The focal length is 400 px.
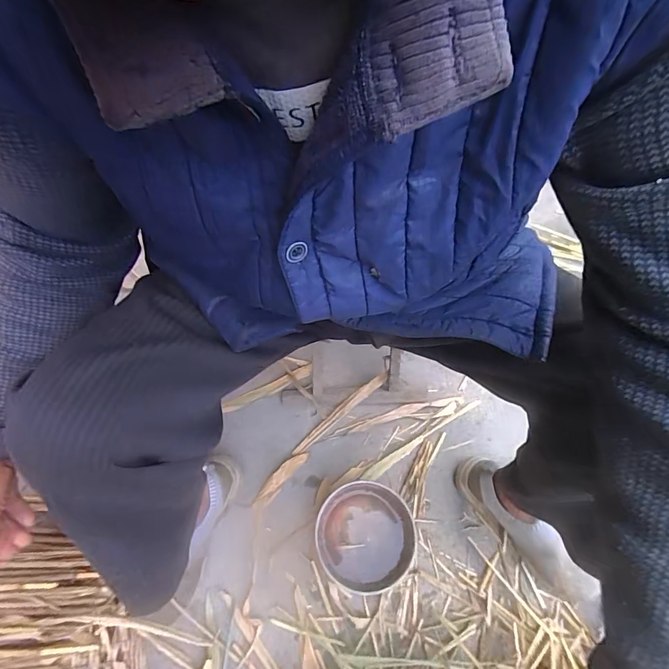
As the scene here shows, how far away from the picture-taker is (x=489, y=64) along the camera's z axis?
0.141 m

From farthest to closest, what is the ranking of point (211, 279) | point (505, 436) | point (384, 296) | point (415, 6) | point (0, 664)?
point (505, 436)
point (0, 664)
point (211, 279)
point (384, 296)
point (415, 6)

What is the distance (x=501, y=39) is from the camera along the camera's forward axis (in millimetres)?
139

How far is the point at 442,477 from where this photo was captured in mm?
764

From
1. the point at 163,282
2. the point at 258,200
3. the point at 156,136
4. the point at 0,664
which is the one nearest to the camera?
the point at 156,136

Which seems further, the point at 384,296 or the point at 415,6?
the point at 384,296

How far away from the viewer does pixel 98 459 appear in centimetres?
32.0

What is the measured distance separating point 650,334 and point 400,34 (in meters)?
0.221

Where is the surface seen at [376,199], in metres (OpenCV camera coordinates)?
(0.024, -0.077, 0.228)

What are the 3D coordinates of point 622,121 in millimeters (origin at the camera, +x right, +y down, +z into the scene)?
(142, -105, 197)

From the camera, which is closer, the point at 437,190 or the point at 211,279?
the point at 437,190

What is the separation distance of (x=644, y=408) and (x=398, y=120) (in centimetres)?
23.2

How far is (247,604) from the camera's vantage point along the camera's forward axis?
0.651 meters

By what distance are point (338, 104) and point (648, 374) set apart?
0.789 ft

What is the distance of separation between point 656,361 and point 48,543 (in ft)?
2.543

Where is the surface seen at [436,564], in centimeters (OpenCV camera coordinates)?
(17.6, 39.7, 68.9)

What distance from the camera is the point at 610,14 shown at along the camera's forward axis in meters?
0.146

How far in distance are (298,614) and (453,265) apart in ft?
2.129

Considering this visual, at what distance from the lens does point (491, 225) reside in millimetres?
232

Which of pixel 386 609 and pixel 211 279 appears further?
pixel 386 609

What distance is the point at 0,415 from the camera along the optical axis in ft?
1.216

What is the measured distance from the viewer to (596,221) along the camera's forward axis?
0.230m

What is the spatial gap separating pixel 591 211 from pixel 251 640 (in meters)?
0.737
